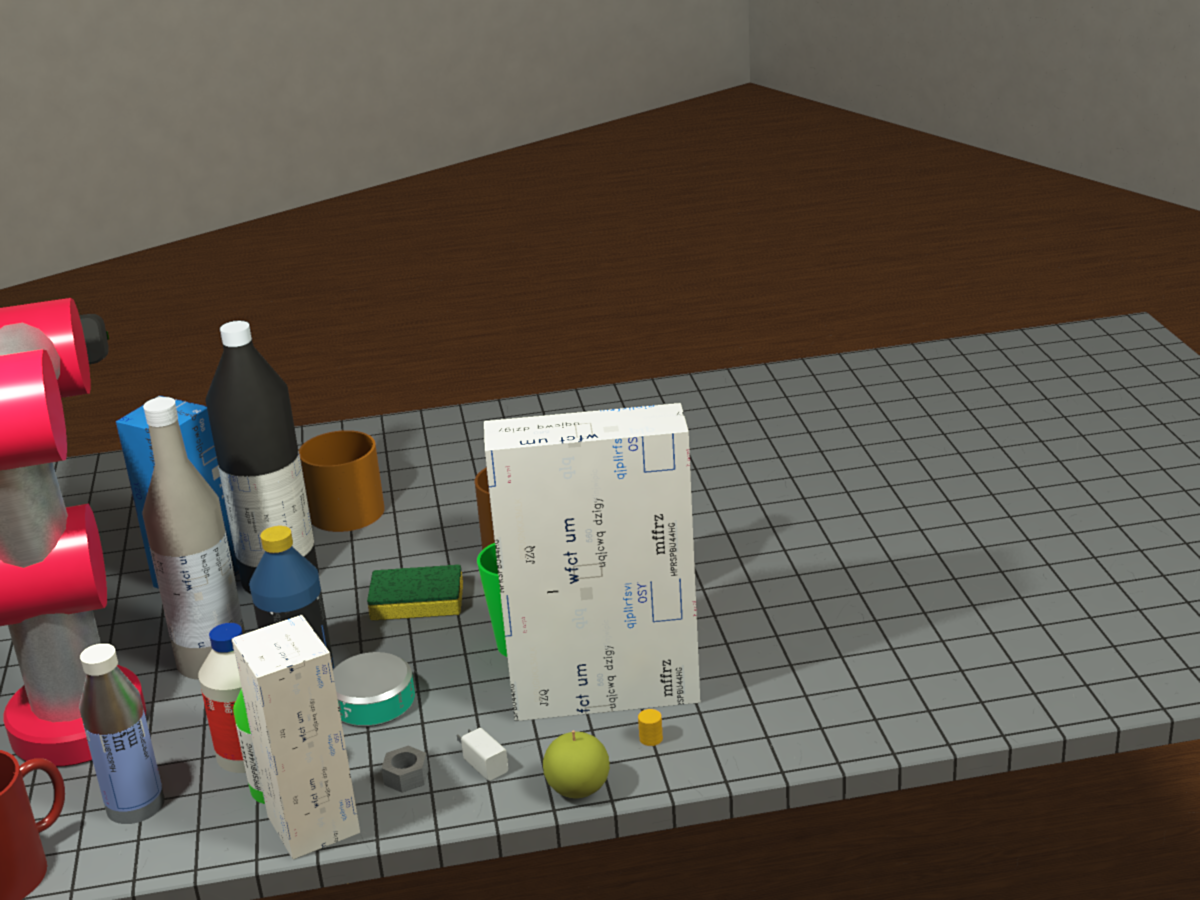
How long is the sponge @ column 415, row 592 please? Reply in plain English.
Around 0.10 m long.
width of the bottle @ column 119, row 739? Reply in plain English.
It measures about 0.05 m.
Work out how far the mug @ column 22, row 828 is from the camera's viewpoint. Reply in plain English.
1.43 m, roughly.
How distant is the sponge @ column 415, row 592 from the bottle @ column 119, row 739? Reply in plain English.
Estimated: 0.40 m.
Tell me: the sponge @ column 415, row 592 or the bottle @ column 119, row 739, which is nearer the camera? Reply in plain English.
Going with the bottle.
